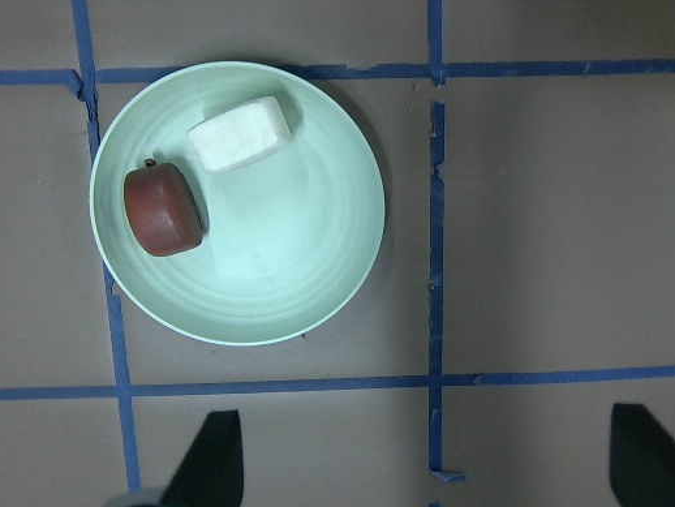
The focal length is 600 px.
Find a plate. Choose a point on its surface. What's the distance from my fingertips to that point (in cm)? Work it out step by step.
Where the fingertips would meet: pixel (421, 425), depth ≈ 16.0 cm
Plate: pixel (291, 219), depth ≈ 44.2 cm
Forward = object depth - fingertip depth = 44.2 - 16.0 = 28.2 cm
Right of the fingertips ≈ -7.4 cm
Down from the fingertips ≈ -4.9 cm
Distance = √(forward² + right² + down²) = √(28.2² + (-7.4)² + (-4.9)²) = 29.6 cm
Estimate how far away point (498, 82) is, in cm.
43.0
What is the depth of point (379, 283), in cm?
46.0
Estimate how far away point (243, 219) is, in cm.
44.1
